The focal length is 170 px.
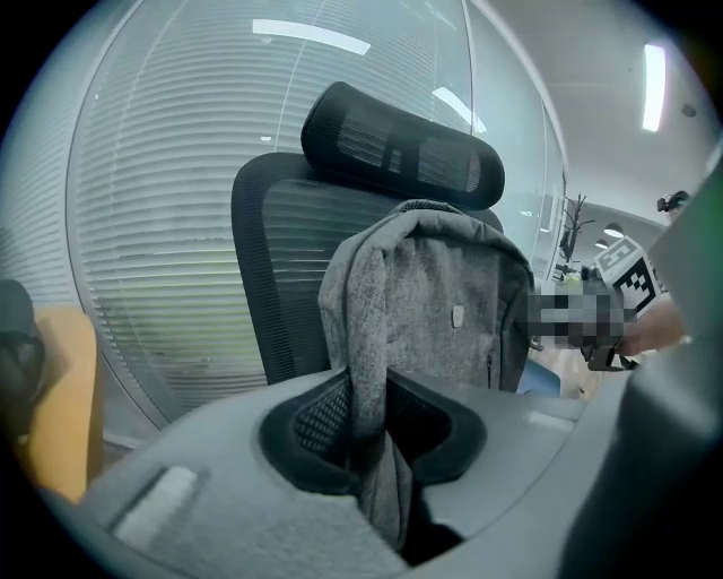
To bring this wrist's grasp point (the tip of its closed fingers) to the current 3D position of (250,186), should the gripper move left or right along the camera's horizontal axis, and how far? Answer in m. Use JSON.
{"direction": "left", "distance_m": 0.154}

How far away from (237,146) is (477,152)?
0.443 meters

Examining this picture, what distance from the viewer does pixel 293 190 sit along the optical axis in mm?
211

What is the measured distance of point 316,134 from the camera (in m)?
0.162

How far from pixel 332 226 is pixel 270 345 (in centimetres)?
19.2

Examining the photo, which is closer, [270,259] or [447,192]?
[270,259]

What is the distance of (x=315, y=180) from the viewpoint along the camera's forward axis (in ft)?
0.715

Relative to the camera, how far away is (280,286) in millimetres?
231

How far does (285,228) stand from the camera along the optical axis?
219 mm

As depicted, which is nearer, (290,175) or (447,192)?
(290,175)

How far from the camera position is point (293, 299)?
0.786 ft

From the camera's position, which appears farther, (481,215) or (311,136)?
(481,215)

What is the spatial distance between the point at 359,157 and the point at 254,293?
0.774 feet

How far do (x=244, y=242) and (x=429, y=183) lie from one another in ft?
1.002

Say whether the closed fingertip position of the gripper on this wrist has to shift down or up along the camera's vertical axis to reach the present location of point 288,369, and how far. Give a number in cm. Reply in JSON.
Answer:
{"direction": "down", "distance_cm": 6.5}

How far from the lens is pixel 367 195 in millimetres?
250

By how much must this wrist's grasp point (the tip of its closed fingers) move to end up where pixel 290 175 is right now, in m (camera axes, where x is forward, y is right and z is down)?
(0.095, -0.108, -0.210)

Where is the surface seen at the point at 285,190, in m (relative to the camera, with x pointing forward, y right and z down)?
(0.207, -0.107, -0.134)

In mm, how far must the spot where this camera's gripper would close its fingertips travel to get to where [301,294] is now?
172

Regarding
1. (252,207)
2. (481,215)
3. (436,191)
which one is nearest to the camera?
(252,207)

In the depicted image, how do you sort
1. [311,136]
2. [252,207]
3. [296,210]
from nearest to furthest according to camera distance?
[311,136] < [252,207] < [296,210]

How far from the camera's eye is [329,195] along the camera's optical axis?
0.754 feet

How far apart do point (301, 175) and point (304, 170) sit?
1.0 cm

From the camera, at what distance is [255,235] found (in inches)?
7.84

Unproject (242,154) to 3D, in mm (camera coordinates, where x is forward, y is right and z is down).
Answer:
(223, -217, -240)

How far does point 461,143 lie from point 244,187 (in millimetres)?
374

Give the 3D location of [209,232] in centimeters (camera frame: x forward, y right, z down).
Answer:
(25.1, -28.8, -10.4)
